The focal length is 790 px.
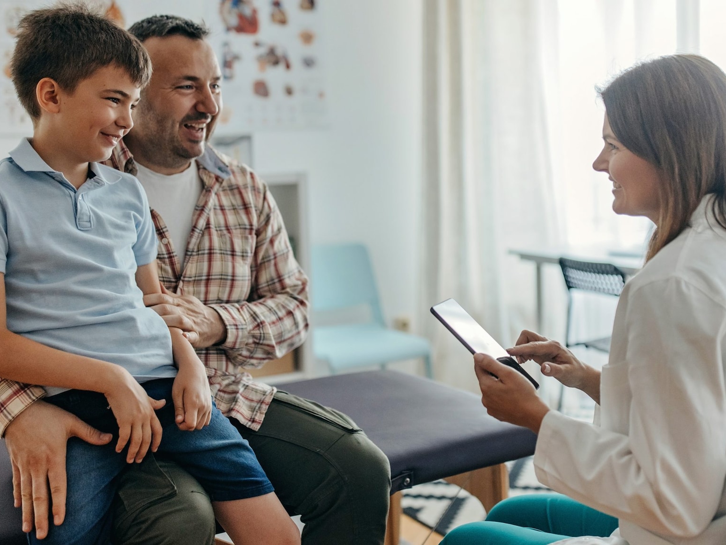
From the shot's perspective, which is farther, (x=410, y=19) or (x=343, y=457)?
(x=410, y=19)

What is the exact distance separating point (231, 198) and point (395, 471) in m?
0.66

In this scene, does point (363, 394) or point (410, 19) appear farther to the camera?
point (410, 19)

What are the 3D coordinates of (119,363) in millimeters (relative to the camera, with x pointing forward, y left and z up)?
(1229, 373, -140)

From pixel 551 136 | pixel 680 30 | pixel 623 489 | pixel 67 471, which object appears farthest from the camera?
pixel 551 136

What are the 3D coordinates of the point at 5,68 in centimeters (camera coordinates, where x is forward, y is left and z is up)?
(310, 138, 79)

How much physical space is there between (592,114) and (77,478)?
107 inches

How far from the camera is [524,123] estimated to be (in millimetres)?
3454

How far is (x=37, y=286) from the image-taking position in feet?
3.86

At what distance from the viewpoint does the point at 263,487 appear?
50.7 inches

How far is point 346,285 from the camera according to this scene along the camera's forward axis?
3.70 metres

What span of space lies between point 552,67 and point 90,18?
2.50 meters

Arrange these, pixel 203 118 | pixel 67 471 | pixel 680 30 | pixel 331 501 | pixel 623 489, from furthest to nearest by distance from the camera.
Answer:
pixel 680 30
pixel 203 118
pixel 331 501
pixel 67 471
pixel 623 489

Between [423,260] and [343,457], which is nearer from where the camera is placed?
[343,457]

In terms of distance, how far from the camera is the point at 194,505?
3.90ft

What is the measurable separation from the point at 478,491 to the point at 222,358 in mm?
658

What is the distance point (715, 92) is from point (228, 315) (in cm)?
98

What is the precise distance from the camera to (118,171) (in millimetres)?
1390

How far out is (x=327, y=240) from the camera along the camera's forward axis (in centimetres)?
382

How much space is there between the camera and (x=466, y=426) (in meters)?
1.64

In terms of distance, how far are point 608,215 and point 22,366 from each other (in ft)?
8.65

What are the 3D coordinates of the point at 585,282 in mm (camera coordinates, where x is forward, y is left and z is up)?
(2788, -787, -34)

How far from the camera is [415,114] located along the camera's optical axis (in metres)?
4.03
